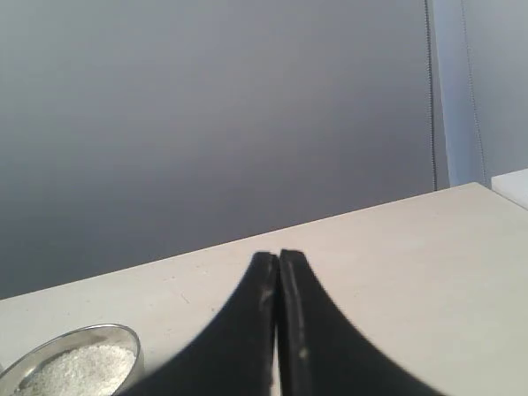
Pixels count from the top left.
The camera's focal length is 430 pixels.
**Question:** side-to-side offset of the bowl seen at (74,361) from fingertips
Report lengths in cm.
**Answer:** left: 20.3 cm

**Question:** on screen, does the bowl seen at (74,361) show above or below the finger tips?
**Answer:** below

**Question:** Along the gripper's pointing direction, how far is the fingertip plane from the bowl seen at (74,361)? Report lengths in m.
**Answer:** 0.243 m

